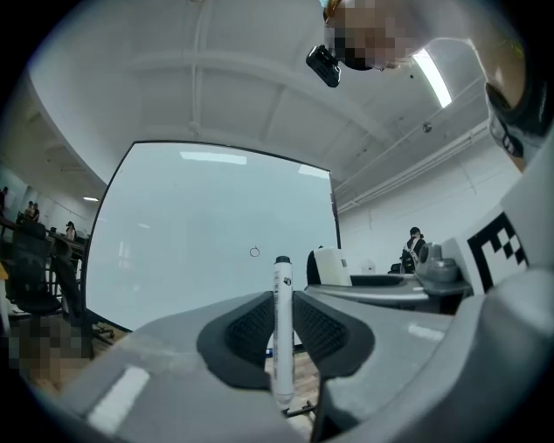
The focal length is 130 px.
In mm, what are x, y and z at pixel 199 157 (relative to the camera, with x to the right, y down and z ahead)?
(-377, -313, 555)

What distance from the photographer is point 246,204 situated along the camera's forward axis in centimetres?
56.7

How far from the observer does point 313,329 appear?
0.070m

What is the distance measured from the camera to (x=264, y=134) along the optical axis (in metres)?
2.460

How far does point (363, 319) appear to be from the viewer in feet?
0.164

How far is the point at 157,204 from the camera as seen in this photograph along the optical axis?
17.39 inches

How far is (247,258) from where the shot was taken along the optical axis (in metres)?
0.504

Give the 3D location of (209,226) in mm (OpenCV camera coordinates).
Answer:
(-270, 21, 492)

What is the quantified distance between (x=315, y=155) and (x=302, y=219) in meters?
2.858

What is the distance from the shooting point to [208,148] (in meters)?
0.584

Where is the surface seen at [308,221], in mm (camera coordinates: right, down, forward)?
(152, 0, 636)

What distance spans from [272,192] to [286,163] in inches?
8.55

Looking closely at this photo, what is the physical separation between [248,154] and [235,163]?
0.098m

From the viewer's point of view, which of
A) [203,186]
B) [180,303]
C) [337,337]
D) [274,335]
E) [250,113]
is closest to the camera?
[337,337]

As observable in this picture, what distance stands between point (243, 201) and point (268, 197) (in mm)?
119

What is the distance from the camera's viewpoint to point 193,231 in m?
0.466

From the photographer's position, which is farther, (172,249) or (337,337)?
(172,249)

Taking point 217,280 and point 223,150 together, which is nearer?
point 217,280

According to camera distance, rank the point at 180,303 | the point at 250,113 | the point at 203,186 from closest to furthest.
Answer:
the point at 180,303, the point at 203,186, the point at 250,113

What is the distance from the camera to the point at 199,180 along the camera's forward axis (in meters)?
0.528

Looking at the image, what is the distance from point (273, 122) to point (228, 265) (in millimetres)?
2737

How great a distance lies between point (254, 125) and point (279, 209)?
254.5 cm
